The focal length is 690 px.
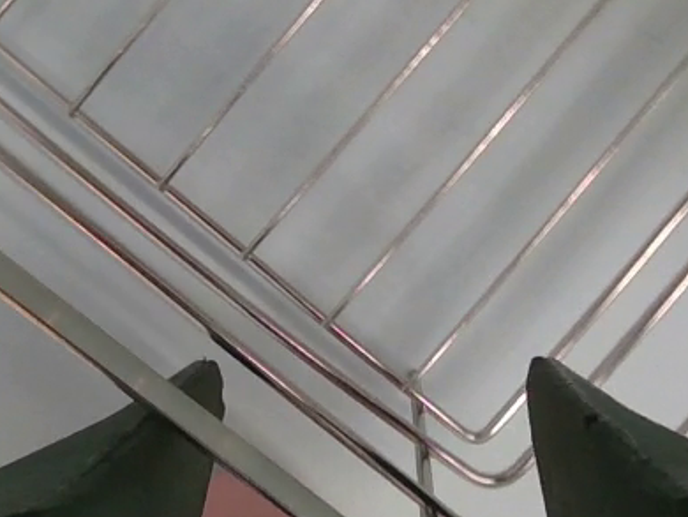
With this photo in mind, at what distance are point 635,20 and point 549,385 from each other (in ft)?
0.46

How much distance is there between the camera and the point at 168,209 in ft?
0.70

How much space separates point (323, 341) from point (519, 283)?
0.215 feet

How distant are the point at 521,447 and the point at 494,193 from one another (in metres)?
0.09

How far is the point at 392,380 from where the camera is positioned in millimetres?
220

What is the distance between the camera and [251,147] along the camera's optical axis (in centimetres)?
21.2

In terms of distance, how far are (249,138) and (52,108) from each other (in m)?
0.06

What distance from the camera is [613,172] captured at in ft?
0.71

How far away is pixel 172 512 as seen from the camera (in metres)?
0.12

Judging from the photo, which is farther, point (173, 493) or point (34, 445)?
point (34, 445)

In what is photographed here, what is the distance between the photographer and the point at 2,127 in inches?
8.23

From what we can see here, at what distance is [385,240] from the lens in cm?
21.6

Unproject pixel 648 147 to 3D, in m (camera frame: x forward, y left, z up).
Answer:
(0.218, -0.098, 0.036)

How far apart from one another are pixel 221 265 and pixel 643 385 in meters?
0.14

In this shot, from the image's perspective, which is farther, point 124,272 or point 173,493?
point 124,272

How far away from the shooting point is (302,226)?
0.706ft

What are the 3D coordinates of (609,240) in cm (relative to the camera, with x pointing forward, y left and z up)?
(22.0, -8.6, 0.6)

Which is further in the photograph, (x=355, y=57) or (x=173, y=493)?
(x=355, y=57)

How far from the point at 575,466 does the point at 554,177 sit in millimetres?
125

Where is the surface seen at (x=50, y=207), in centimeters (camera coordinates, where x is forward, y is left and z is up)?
(21.1, 8.8, 1.5)

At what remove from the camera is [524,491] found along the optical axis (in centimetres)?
22.6
